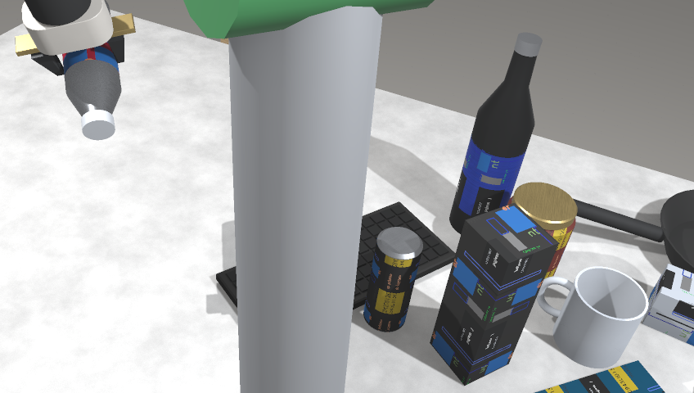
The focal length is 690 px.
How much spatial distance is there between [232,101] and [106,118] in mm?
426

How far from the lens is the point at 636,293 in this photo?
0.84 m

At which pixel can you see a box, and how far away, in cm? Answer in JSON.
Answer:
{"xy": [491, 291], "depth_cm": 71.3}

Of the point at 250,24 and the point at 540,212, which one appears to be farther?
the point at 540,212

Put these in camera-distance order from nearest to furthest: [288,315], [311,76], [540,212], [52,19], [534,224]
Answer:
[311,76], [288,315], [52,19], [534,224], [540,212]

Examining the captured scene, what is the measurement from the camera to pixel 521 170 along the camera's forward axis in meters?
1.15

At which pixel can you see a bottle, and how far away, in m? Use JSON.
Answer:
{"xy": [498, 139], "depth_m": 0.894}

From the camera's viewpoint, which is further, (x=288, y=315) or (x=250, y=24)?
(x=288, y=315)

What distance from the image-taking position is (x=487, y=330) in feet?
2.44

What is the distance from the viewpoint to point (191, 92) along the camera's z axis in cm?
122.1

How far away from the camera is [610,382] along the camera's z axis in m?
0.82

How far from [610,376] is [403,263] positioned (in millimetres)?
290

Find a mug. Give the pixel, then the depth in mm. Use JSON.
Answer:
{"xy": [591, 327], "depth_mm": 810}

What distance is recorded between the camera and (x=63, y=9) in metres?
0.61

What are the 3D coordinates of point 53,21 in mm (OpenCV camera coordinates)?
(-261, -155, 617)

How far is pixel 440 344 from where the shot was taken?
0.83 metres

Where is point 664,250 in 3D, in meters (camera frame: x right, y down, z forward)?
(0.470, 0.081, 1.029)

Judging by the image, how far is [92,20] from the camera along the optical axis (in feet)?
2.07

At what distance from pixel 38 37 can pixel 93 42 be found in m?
0.05

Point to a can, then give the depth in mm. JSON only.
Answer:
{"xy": [392, 278], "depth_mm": 789}

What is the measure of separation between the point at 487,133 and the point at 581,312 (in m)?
0.25
